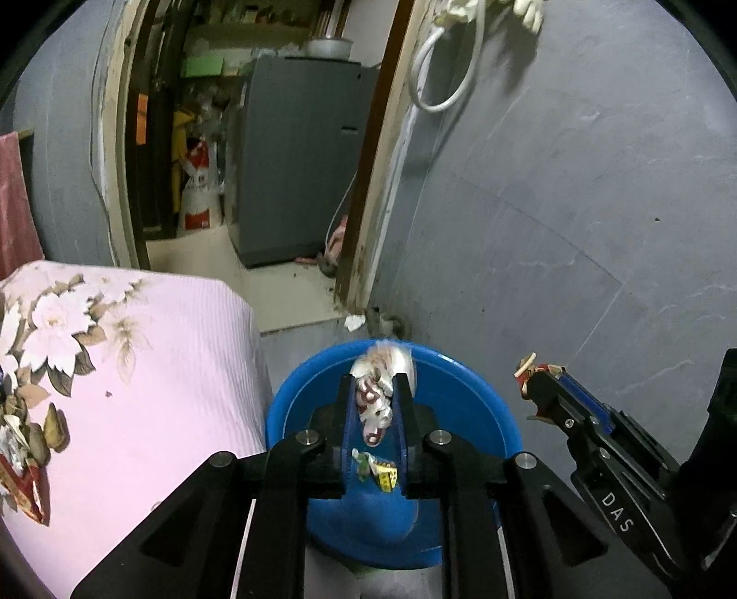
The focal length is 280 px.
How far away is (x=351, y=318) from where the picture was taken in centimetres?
95.9

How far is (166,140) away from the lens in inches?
33.64

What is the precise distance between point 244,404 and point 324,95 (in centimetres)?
99.8

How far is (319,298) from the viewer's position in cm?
104.2

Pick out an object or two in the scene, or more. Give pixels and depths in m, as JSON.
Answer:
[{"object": "grey wall", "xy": [576, 231], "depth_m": 0.413}, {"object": "blue plastic basin", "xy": [479, 415], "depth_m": 0.315}, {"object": "pink floral sheet", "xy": [152, 350], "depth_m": 0.171}, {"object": "doorway", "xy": [258, 277], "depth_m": 1.070}]

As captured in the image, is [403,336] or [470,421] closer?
[470,421]

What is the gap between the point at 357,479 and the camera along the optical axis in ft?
1.413

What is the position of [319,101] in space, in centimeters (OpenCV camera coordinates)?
(-17.4, -72.3, 77.3)

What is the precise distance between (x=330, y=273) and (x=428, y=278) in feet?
1.551

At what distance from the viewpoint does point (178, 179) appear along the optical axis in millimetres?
1073

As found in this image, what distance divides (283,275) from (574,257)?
100.4 cm

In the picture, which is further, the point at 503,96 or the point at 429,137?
the point at 429,137

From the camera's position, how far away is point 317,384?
0.308 meters

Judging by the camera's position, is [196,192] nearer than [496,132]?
No

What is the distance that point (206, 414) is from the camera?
0.158m

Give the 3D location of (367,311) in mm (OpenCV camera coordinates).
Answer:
(-10, 3, 999)

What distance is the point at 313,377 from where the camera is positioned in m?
0.300

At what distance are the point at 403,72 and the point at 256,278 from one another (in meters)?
0.899
